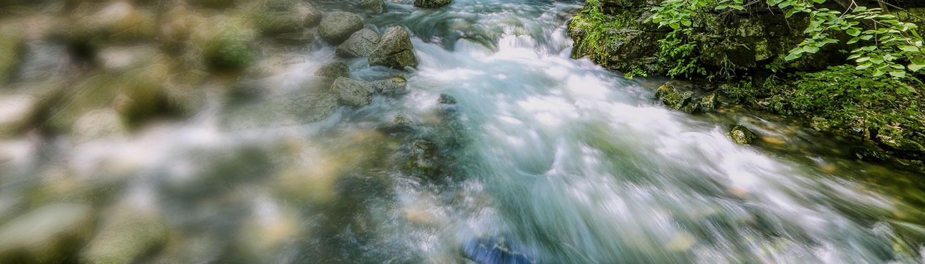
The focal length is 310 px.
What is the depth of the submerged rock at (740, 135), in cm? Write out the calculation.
Endpoints: (730, 128), (752, 143)
Real size: about 33.6 cm
Apparent size = sqrt((752 - 730)^2 + (143 - 128)^2) = 27 px
Distance = focal length * real size / apparent size = 310 * 33.6 / 27 = 385.8 cm
